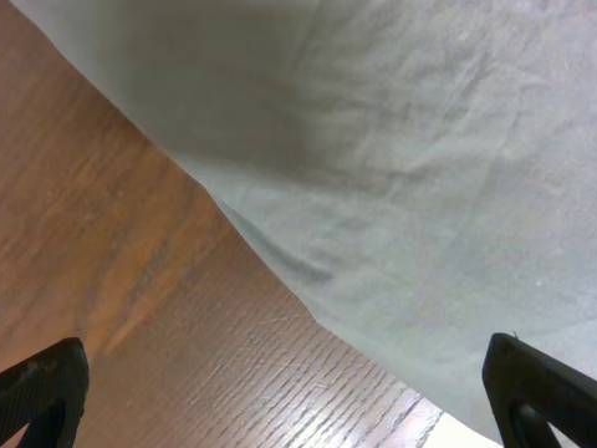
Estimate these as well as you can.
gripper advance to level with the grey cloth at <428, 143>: 0.112 metres
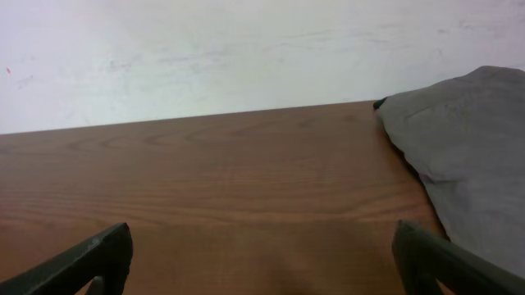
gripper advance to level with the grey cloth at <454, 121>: 0.283 metres
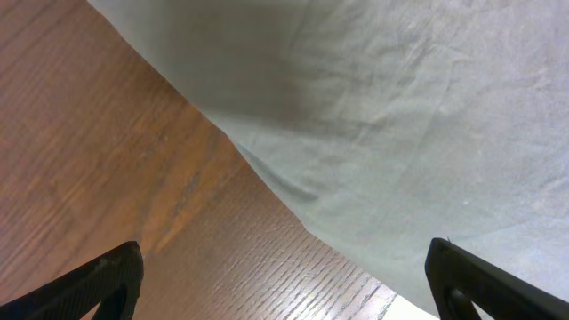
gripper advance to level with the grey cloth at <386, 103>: 0.112 metres
